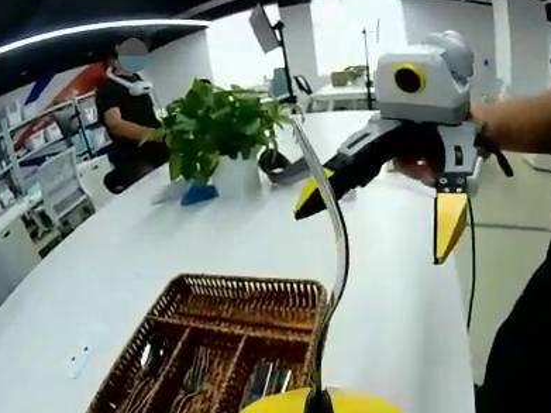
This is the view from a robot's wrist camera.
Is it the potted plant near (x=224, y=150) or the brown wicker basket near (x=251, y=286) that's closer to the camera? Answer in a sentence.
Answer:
The brown wicker basket is nearer.
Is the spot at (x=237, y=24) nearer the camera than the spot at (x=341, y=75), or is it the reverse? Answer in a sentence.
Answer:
It looks like the spot at (x=341, y=75) is nearer.
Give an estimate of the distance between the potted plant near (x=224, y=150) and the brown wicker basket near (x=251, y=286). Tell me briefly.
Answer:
Around 0.41 m, point to point.
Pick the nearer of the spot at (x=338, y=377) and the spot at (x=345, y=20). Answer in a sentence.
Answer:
The spot at (x=338, y=377) is nearer the lens.
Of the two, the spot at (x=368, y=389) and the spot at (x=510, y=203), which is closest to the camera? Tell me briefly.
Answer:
The spot at (x=368, y=389), I think.
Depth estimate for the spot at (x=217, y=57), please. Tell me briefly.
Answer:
Estimated at 4.99 m.
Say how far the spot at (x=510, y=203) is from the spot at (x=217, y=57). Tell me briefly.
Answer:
approx 5.08 m
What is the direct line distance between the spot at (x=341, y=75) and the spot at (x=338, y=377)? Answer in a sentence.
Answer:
It comes to 4.03 m.
